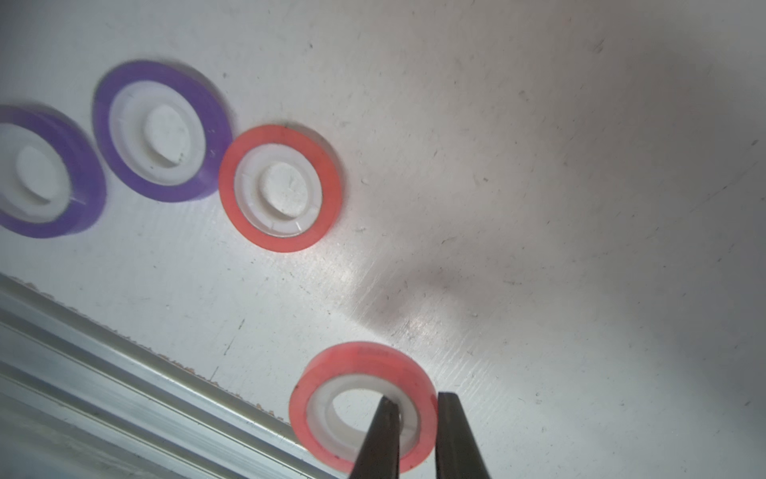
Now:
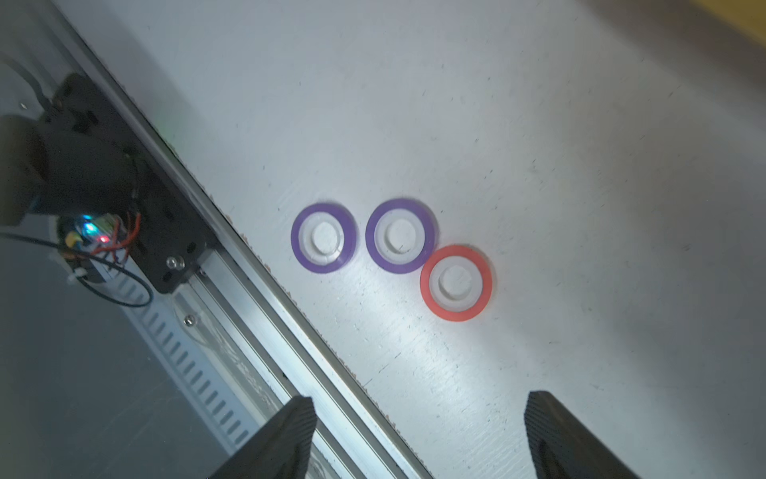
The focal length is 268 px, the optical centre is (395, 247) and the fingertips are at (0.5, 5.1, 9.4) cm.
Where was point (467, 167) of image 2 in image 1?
out of view
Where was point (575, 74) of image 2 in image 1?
out of view
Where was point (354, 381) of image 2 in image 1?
[193, 377]
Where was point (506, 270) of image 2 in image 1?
[356, 150]
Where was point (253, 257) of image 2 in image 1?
out of view
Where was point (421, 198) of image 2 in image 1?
[179, 56]
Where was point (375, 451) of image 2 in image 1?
[260, 450]
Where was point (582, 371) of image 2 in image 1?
[492, 267]
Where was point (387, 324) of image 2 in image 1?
[208, 286]
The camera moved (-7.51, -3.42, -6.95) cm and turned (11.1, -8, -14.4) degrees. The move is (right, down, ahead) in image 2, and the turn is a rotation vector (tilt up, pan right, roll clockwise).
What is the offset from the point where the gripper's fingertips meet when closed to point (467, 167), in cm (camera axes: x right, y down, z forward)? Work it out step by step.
In image 1: out of view, so can't triangulate
Depth ≈ 20.1 cm
Right of the camera ≈ 5.4 cm
Down from the camera ≈ -5.6 cm
From the fingertips = (right, down, depth) - fingertips = (5.4, -5.6, 20.1) - (0.5, 5.1, 9.4) = (4.9, -10.7, 10.7) cm
Would closing now pinch that exact spot? no
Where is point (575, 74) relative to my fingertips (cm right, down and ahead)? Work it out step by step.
In image 1: out of view, so can't triangulate
Depth ≈ 18.6 cm
Right of the camera ≈ 12.5 cm
Down from the camera ≈ -11.3 cm
From the fingertips = (right, down, depth) - fingertips = (12.5, -11.3, 18.6) - (0.5, 5.1, 9.4) = (12.0, -16.4, 9.2) cm
Would closing now pinch that exact spot? no
